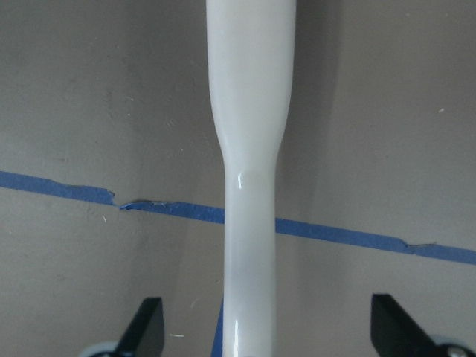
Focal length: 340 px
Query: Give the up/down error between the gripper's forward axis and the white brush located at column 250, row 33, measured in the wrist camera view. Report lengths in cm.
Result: up 12.2 centimeters
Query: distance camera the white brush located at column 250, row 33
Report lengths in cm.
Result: 14.6 centimeters
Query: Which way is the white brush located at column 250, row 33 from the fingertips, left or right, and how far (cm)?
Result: left 0.8 centimeters
